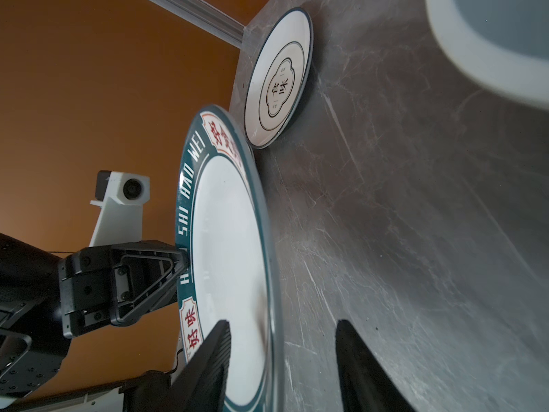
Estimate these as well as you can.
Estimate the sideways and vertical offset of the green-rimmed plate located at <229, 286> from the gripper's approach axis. left 3 cm, down 2 cm
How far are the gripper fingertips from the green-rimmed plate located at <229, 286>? around 6 cm
